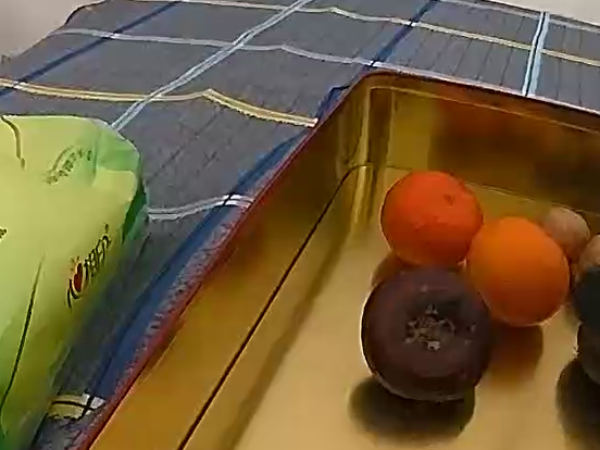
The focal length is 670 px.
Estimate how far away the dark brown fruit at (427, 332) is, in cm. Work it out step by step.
Actual span ≈ 4.0 cm
Edge pixels: (427, 267), (427, 401)
Apparent span = 401 - 267 = 134 px
Depth = focal length · actual span / apparent span = 670 · 4.0 / 134 = 20.0 cm
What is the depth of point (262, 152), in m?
0.32
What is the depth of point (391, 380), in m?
0.19
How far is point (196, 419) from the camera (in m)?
0.19
